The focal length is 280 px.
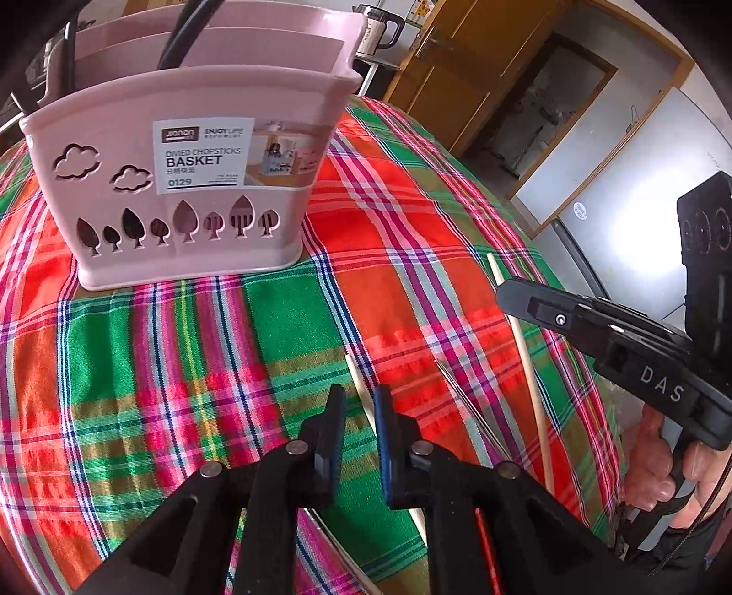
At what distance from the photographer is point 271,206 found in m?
0.119

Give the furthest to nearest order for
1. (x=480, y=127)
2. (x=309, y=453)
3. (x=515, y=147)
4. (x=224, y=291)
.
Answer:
1. (x=515, y=147)
2. (x=480, y=127)
3. (x=224, y=291)
4. (x=309, y=453)

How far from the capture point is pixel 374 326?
0.521 ft

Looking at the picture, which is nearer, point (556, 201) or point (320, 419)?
point (320, 419)

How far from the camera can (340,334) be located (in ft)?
0.490

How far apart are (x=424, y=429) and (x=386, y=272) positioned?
10.0 centimetres

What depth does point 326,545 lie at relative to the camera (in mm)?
95

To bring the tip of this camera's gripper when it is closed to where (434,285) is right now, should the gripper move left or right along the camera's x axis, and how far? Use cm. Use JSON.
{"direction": "right", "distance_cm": 5.1}

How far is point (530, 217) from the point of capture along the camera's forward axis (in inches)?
88.98

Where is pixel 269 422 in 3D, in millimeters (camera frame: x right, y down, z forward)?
(-41, 45, 115)

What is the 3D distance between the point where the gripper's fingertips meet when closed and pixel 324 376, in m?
0.020

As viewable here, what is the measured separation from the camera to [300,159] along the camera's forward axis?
10.0 cm

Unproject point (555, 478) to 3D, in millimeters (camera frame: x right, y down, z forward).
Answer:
(149, 122, 153)

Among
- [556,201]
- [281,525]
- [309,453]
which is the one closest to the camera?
[281,525]

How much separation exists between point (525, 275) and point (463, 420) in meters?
0.185

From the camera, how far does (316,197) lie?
19.6cm

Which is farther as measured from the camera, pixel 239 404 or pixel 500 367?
pixel 500 367

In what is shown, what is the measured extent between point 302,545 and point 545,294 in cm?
16.2

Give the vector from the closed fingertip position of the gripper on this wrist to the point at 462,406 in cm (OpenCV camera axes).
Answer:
(6.0, 1.7, 2.5)

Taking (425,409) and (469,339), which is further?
(469,339)

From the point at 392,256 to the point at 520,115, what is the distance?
365.3cm

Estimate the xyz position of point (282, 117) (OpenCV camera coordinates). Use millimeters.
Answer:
(-29, -73, 79)

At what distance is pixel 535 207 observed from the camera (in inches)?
86.57

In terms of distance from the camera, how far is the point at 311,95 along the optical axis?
7.4 centimetres

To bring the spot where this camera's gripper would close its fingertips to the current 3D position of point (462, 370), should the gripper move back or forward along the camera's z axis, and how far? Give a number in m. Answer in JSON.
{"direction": "forward", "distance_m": 0.037}

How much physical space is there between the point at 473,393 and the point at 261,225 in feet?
0.512

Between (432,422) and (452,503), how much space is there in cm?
9.0
